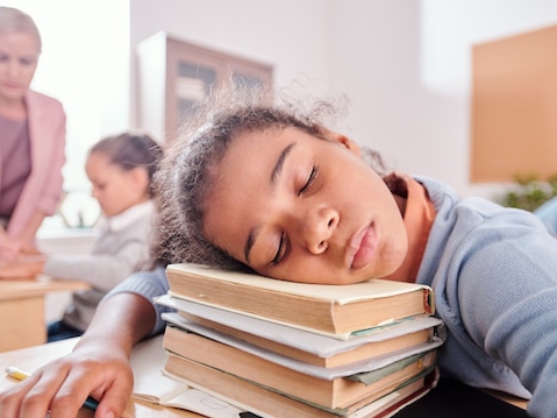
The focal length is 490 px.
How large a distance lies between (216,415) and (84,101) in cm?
43

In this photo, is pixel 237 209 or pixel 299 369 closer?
pixel 299 369

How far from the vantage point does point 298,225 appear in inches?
22.0

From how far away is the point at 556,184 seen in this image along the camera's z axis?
2854 mm

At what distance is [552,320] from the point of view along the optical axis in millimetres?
368

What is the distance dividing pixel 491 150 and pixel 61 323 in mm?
2811

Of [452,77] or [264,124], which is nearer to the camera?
[264,124]

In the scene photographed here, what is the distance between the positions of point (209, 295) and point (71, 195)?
1.25 ft

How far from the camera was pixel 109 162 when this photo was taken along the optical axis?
896 millimetres

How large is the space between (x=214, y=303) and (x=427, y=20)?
11.4 feet

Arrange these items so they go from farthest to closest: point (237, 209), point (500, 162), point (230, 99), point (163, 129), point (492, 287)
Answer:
point (500, 162)
point (163, 129)
point (230, 99)
point (237, 209)
point (492, 287)

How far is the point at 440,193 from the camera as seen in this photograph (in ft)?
2.15

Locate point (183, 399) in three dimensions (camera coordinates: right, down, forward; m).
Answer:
(-0.09, 0.18, 0.45)

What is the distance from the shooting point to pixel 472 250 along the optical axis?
0.49m

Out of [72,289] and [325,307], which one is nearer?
[325,307]

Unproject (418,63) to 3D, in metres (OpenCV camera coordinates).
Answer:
(1.01, -1.05, 3.49)

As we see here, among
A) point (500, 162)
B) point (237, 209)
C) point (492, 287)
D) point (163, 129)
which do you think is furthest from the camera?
point (500, 162)

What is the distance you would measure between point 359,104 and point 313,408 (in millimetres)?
3520

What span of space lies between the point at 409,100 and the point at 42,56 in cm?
324

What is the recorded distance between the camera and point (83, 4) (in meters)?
0.58

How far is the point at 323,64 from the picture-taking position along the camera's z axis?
1709mm

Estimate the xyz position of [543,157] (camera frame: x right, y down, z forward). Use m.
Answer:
(1.65, -0.32, 2.97)

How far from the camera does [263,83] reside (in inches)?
33.6
